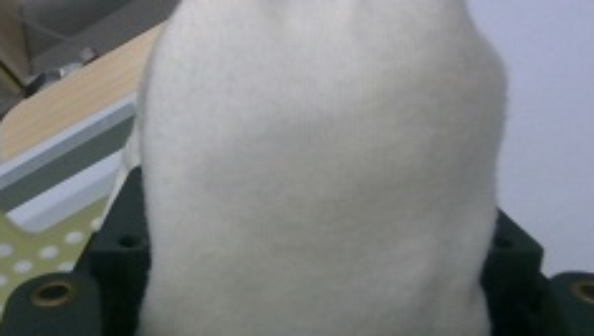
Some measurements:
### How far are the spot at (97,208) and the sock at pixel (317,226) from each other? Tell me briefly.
8.5 inches or so.

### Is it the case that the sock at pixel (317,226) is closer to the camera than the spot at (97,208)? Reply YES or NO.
YES.

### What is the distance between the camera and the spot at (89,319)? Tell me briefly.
The spot at (89,319) sits about 2.6 inches away.

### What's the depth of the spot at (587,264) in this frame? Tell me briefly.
Maybe 9.1 inches.

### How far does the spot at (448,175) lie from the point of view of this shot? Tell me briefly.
Maybe 2.8 inches.

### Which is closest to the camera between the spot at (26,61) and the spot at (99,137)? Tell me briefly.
The spot at (99,137) is closer to the camera.

